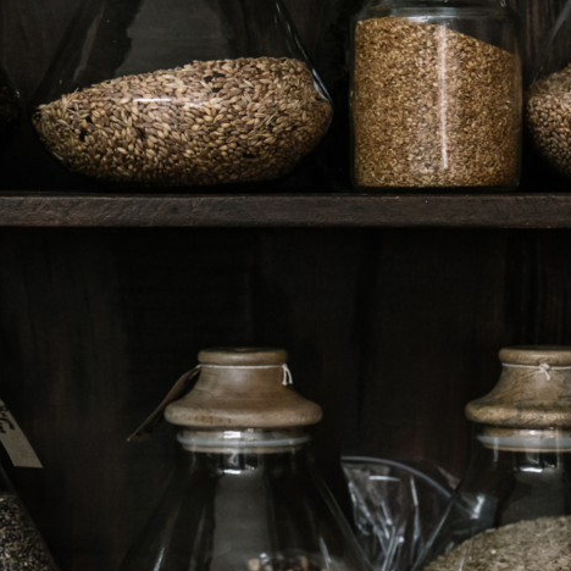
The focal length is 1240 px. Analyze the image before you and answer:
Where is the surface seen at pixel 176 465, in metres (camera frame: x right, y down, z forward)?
(-0.09, 0.15, 1.04)

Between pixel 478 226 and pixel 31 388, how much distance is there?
1.57 ft

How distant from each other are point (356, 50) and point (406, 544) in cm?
46

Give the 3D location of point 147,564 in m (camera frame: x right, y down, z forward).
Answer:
(-0.11, 0.23, 1.01)

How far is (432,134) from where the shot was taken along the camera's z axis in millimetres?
957

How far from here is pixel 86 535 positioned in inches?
46.5

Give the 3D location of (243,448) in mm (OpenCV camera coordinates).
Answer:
(-34, 132, 1005)

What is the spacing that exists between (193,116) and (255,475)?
295 millimetres

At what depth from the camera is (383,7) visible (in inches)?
39.1

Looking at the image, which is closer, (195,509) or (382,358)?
(195,509)

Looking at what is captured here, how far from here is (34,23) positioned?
1159 mm

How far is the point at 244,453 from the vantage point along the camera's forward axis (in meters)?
1.00

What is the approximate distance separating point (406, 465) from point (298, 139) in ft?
1.26

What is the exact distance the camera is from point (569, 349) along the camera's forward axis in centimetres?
103

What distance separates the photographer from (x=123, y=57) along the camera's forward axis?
956 millimetres

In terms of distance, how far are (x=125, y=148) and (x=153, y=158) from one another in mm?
23

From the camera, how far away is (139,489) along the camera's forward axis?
1180 mm

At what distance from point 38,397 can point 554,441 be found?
0.48m

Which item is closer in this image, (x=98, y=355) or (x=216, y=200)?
(x=216, y=200)

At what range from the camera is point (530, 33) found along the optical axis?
3.86ft

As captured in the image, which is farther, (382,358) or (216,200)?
(382,358)
